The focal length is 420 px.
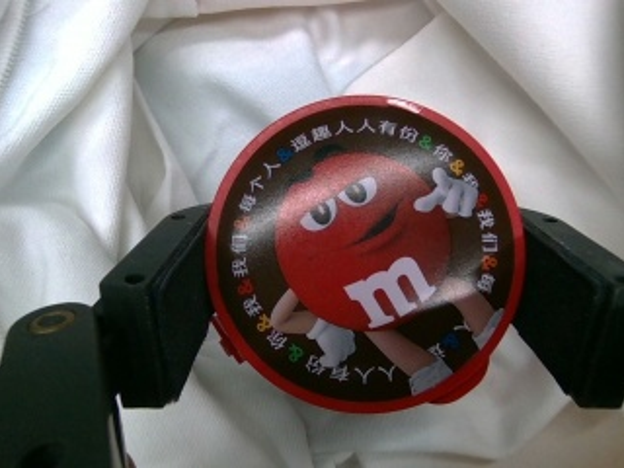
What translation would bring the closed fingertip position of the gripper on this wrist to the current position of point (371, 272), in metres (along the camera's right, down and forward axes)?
(-0.003, 0.000, -0.028)

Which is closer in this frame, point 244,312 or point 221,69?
point 244,312

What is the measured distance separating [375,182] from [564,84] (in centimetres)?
9.3

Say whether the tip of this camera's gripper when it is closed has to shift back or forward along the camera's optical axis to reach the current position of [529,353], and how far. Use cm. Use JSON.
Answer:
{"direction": "forward", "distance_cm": 3.0}

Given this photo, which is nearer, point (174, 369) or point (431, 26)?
point (174, 369)

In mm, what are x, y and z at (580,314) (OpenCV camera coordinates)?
(48, 15, 73)

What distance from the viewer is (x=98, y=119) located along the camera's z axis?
13.9 centimetres

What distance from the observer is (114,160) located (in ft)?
0.459

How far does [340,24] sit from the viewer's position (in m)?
0.177

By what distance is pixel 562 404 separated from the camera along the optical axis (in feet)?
0.427

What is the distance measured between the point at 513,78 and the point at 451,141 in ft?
0.262

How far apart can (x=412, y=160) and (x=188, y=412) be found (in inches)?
3.24

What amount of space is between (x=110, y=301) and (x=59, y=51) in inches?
3.91

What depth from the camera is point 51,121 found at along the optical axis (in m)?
0.130

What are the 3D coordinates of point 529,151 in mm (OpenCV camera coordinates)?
(85, -32, 160)

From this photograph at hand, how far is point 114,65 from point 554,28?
14.5 centimetres

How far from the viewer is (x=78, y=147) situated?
0.137 meters

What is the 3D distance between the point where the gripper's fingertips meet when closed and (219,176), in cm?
8.7

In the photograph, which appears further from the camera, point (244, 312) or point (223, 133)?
point (223, 133)

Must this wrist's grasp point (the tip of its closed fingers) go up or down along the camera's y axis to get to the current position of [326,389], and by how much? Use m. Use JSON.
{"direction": "down", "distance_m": 0.022}

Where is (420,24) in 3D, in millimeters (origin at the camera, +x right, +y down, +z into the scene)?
(44, -86, 171)

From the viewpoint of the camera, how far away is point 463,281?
0.084 meters

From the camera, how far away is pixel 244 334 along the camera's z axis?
0.277 ft

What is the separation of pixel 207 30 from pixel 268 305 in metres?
0.140

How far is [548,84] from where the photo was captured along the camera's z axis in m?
0.138
